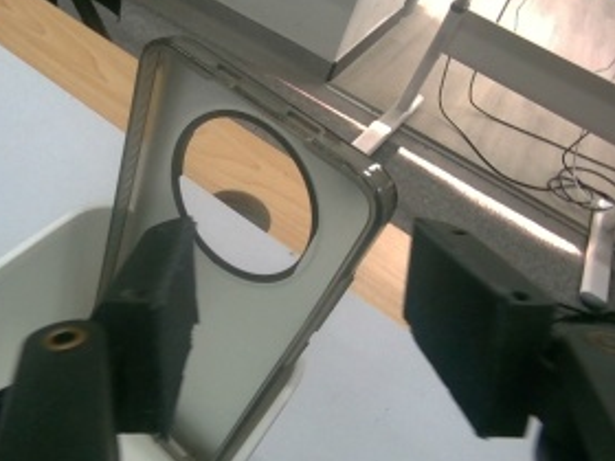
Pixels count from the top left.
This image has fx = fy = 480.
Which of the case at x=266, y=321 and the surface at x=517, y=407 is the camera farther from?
The case at x=266, y=321.

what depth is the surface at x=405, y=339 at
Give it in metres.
0.290 metres.

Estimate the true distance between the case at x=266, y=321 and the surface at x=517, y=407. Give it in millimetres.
86 millimetres.

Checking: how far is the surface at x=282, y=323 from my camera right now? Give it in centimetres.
14.7 centimetres.

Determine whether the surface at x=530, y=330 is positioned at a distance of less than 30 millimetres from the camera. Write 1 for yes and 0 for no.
0

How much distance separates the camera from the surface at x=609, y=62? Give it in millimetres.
2653 millimetres.

